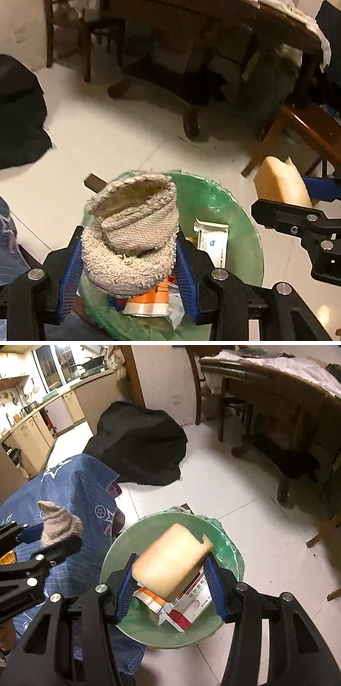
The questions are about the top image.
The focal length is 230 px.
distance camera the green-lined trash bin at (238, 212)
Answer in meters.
About 0.312 m from the camera.
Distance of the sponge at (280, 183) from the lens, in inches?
That's 5.7 in.
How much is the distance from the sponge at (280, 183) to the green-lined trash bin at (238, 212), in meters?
Estimated: 0.176 m.
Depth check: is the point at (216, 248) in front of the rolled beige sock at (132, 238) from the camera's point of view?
No.
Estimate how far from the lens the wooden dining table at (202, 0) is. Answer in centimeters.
That's 44.5 cm.
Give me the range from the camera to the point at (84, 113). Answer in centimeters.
107.2 cm, roughly.
